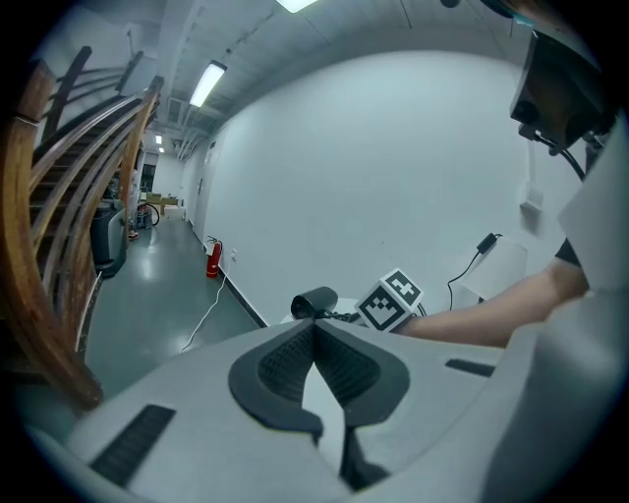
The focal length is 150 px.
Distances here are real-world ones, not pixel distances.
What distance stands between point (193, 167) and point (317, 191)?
4352 mm

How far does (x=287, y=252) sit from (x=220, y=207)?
124.7cm

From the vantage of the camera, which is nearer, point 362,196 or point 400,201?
point 400,201

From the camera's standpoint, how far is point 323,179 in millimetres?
709

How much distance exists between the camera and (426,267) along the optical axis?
0.46 meters

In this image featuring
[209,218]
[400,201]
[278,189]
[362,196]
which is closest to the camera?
[400,201]

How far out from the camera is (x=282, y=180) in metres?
0.89

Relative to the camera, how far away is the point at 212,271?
1.45m

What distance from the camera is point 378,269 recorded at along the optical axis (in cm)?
55.9

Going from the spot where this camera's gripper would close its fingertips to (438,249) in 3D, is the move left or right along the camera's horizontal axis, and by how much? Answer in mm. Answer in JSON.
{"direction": "right", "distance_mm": 427}

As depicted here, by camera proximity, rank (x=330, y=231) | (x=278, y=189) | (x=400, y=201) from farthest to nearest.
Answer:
(x=278, y=189) → (x=330, y=231) → (x=400, y=201)

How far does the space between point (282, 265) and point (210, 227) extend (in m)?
1.51

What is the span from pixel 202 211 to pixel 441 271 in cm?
282.9

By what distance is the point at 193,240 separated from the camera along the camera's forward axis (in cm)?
216.8

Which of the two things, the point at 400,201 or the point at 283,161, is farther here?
the point at 283,161

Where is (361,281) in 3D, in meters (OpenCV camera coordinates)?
(0.197, 0.133, 0.601)

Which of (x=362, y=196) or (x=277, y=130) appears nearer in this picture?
(x=362, y=196)

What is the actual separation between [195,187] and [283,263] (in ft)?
10.67

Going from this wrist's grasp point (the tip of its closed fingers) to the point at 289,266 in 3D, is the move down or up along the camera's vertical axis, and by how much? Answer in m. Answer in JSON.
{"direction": "down", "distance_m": 0.045}

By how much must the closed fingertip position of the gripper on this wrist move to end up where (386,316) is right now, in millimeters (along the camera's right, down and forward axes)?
(95, 42, 78)

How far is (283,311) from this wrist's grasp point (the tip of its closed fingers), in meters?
0.89

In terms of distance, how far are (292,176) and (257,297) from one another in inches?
35.33

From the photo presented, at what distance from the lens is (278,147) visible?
3.036 ft

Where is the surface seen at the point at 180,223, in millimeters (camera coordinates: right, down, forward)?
(-3071, -609, 2695)

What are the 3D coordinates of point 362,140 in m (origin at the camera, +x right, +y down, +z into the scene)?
(0.223, -0.509, 0.583)

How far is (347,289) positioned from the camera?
63.7 cm

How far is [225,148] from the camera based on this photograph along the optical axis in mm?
1574
